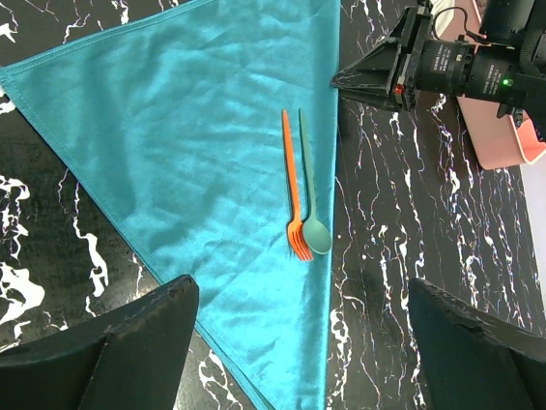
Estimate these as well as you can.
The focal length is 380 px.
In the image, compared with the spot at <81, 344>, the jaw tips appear higher.
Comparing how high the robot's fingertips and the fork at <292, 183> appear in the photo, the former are lower.
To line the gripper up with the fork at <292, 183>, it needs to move 2.0 cm left.
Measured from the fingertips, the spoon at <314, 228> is 29.8 cm away.
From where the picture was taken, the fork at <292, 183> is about 43.6 cm away.
